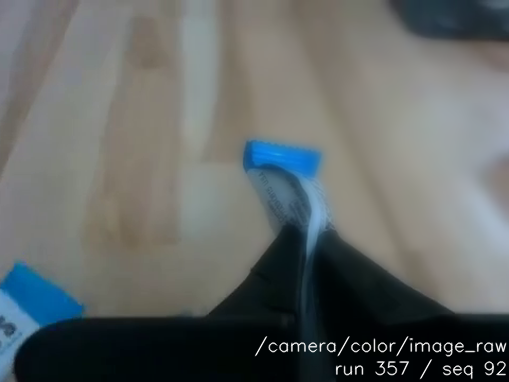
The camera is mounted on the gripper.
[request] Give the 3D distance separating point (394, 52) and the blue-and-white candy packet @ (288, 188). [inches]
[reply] Roughly 8.8 inches.
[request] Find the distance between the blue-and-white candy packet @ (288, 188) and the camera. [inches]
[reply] Roughly 4.3 inches.
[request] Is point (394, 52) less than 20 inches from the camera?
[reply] Yes.
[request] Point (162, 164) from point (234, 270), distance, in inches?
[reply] Roughly 2.9 inches.
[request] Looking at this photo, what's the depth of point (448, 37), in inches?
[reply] Roughly 11.4 inches.
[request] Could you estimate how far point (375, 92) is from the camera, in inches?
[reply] Roughly 9.4 inches.
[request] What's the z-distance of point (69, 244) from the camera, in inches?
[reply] Roughly 6.2 inches.
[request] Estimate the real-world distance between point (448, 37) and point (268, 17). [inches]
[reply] Roughly 6.3 inches.
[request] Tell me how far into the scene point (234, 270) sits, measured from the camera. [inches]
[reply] Roughly 5.9 inches.
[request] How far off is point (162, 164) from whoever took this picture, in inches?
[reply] Roughly 7.4 inches.
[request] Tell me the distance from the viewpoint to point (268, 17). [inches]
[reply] Roughly 11.8 inches.
